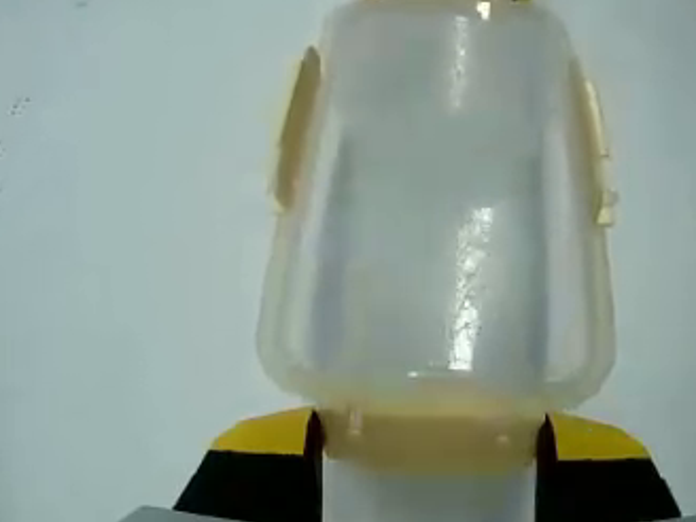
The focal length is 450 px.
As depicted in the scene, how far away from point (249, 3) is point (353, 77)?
0.564ft

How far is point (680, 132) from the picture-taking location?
21.4cm

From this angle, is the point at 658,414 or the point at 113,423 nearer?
the point at 658,414

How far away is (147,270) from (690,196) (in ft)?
1.041

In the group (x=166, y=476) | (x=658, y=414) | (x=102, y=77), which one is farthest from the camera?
(x=102, y=77)

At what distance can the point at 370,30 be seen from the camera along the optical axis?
19.6cm

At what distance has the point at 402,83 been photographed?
0.631ft

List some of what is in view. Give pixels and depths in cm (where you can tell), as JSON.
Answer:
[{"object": "clear plastic food container", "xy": [440, 213]}, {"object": "white worktop", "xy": [58, 319], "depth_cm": 24.5}]

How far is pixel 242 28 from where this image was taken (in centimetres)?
29.1

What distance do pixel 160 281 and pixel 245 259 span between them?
0.054m

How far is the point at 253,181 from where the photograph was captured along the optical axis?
0.248m

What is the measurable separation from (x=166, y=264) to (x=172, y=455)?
104 mm

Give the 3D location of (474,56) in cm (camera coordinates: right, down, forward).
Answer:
(5.6, -9.4, 18.6)

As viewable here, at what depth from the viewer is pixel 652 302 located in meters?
0.191

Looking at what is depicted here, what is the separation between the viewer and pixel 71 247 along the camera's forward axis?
0.850ft

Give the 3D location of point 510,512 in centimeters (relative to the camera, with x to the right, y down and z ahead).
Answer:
(6.8, 11.9, 17.6)

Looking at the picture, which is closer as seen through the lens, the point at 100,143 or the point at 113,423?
the point at 113,423

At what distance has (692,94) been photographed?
220 millimetres
